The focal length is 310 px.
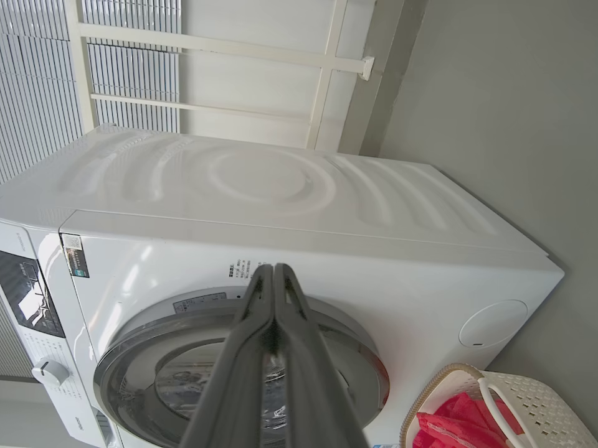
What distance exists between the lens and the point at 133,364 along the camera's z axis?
0.429m

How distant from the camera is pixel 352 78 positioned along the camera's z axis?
1.153 meters

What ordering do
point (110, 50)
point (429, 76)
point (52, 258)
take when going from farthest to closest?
1. point (110, 50)
2. point (429, 76)
3. point (52, 258)

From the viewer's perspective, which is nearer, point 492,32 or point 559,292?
point 559,292

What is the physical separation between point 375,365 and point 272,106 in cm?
100.8

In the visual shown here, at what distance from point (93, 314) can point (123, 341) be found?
7.5 centimetres

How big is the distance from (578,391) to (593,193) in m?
0.277

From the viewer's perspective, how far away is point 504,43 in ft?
2.043

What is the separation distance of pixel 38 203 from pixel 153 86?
2.960ft

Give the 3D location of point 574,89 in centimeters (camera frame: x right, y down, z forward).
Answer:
(41.6, -20.4, 48.8)

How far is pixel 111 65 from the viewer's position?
3.427ft

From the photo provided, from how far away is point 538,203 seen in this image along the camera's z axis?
21.21 inches

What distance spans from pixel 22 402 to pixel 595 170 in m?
2.958

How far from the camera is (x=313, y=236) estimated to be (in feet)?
1.391

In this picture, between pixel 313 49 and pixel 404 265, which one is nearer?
pixel 404 265

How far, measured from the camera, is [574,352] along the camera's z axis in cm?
46.3

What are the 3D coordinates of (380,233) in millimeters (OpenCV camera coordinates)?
(118, 13, 460)

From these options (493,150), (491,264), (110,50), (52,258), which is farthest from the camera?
(110,50)

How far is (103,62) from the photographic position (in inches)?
40.77

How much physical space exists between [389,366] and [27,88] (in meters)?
1.512

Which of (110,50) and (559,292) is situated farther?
(110,50)

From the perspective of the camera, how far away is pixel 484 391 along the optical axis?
1.386ft

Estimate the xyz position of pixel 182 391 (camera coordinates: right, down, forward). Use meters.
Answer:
(-0.203, 0.296, 0.514)
